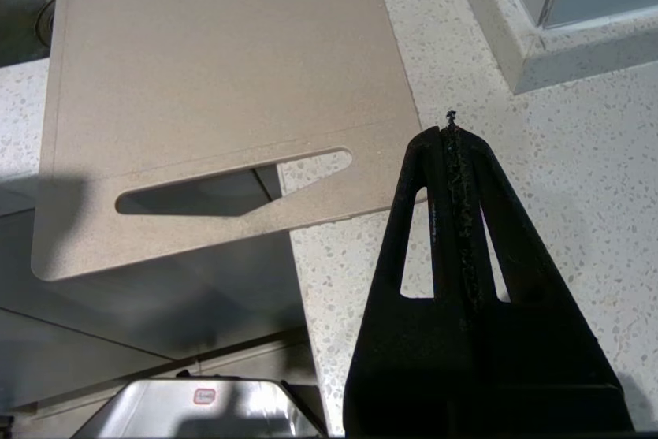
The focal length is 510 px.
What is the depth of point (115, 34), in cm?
36.4
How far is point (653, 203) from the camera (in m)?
0.303
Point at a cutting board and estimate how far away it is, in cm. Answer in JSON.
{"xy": [226, 67], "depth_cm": 35.3}
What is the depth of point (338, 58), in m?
0.359
